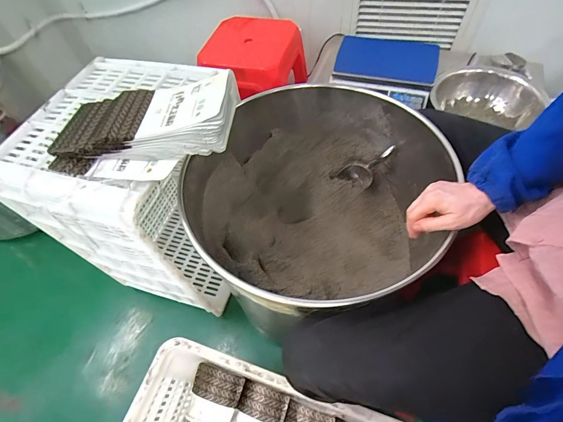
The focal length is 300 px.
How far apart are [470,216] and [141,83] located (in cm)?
70.3

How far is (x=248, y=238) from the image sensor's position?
73.5cm

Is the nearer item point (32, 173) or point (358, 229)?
point (32, 173)

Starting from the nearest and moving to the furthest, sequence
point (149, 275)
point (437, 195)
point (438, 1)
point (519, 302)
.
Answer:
point (519, 302)
point (437, 195)
point (149, 275)
point (438, 1)

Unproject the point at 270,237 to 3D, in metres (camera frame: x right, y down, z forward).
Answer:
(-0.027, 0.067, 0.766)

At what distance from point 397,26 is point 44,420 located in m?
1.701

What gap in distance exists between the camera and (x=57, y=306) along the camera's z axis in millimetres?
1101

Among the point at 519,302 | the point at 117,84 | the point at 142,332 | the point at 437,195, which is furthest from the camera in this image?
the point at 142,332

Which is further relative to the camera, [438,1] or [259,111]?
[438,1]

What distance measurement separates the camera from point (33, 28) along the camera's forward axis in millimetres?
1062

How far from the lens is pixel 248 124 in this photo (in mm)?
744

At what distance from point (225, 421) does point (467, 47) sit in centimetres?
137.2

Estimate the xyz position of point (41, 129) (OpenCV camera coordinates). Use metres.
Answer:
(-0.481, -0.163, 0.611)

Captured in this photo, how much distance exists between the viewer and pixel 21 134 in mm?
605

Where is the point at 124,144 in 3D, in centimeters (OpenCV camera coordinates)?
(-25.8, -11.0, 50.2)

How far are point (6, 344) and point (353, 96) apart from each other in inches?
51.35

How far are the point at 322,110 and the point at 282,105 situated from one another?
0.105 meters

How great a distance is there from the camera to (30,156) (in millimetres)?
572

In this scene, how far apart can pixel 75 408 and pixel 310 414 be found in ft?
2.349

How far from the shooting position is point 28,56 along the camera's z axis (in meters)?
1.133

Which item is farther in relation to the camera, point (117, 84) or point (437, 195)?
point (117, 84)

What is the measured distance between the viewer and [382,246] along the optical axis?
82.2 cm

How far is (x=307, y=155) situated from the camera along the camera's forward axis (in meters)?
0.860
